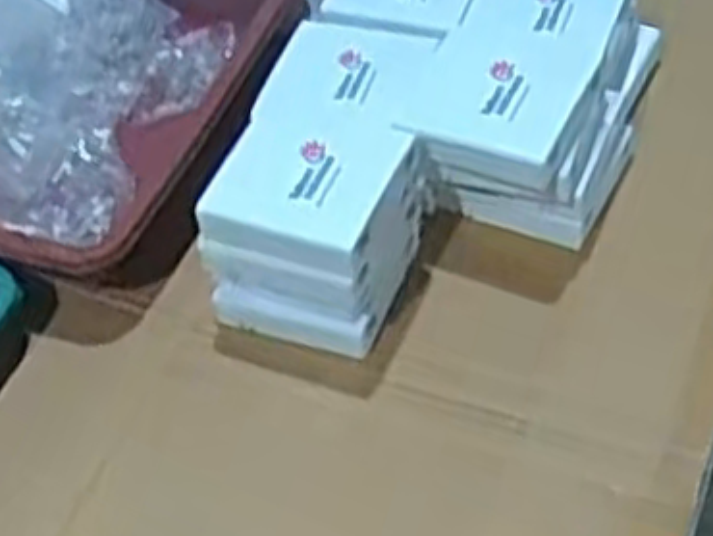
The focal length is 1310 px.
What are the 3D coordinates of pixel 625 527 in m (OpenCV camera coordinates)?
(0.121, 0.116, 0.596)

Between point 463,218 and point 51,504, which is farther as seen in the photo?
point 463,218

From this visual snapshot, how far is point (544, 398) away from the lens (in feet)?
2.112

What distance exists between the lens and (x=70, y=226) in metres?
0.728

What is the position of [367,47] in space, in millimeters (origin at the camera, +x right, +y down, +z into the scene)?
(6, -123, 725)

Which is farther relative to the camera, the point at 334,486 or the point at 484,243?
the point at 484,243

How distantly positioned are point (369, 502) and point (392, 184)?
15.8cm

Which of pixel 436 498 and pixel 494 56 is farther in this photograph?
pixel 494 56

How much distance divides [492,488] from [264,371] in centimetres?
13.3

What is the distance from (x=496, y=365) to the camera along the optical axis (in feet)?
2.203

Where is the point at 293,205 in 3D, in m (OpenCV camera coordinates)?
(-0.030, -0.030, 0.628)

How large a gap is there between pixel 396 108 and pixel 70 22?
0.243 m

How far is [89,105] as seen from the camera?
0.788m

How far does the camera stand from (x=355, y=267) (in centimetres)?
62.2

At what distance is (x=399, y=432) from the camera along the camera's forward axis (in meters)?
0.639

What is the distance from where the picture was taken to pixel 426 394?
0.652 metres

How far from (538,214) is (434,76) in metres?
0.092

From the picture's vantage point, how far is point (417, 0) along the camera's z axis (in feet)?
2.471

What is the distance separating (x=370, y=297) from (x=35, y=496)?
0.626ft

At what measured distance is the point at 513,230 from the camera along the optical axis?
71.3 centimetres

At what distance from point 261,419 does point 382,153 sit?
146 millimetres
